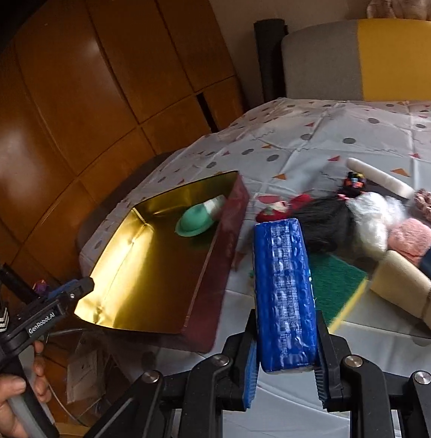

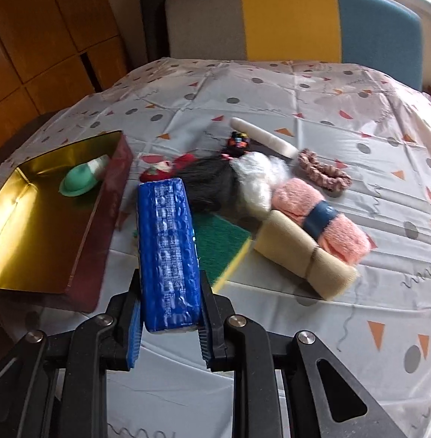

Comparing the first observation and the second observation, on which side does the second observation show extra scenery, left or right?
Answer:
Right
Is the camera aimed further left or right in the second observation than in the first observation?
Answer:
Right
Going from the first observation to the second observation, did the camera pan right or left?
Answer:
Right
